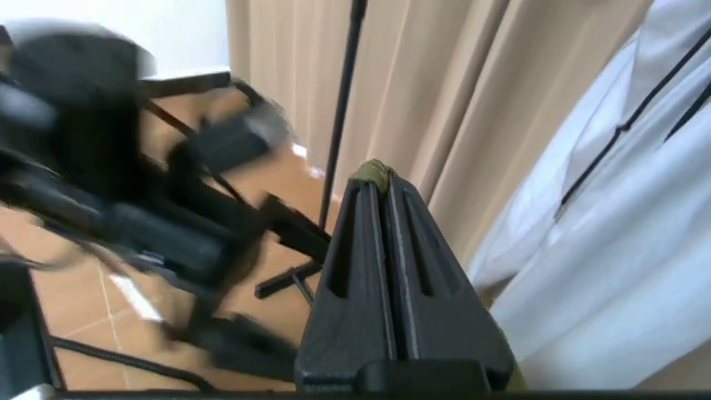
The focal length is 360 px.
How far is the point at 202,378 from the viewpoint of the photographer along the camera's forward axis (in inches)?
33.54

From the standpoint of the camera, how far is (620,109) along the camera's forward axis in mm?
447

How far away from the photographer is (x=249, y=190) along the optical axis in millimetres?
1331

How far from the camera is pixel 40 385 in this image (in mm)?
418
